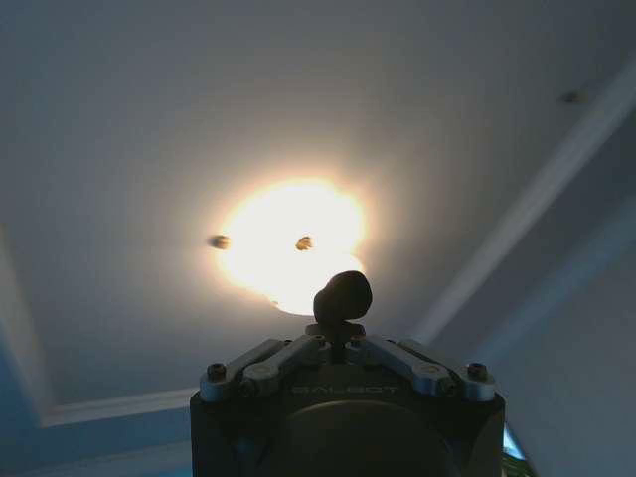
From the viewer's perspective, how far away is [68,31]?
0.587 m

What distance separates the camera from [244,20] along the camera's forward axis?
2.143 feet

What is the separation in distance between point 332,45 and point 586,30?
1.810 feet

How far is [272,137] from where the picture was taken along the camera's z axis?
786 mm

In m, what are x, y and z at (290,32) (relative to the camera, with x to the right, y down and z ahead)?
(-0.041, -0.370, 0.683)

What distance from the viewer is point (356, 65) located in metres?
0.745

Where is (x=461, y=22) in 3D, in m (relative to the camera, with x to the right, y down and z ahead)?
(0.285, -0.424, 0.746)

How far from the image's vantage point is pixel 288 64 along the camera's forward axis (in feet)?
2.344

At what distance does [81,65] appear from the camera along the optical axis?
620 mm

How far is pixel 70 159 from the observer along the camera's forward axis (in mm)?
702

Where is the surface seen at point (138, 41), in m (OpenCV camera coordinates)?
(-0.283, -0.324, 0.623)

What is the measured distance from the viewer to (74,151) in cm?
69.6

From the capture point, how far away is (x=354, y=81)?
765 millimetres
